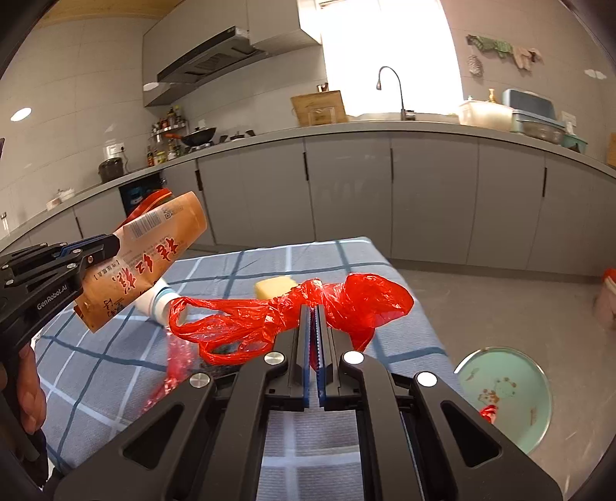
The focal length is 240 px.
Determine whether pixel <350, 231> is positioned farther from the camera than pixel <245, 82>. no
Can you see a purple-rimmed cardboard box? no
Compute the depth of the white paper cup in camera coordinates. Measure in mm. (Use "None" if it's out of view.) That's 293 millimeters.
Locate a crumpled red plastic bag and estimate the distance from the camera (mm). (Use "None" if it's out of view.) <347, 300>, 121 millimeters
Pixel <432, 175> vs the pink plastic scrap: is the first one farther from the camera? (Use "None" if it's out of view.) yes
